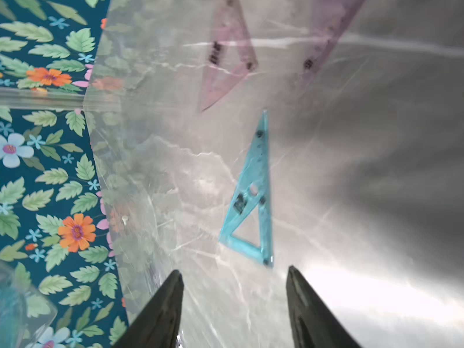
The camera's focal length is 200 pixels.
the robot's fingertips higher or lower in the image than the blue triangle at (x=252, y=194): lower
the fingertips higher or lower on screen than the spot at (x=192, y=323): higher
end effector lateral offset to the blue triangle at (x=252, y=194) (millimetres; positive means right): 19
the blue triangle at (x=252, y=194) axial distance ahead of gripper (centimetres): 7.6
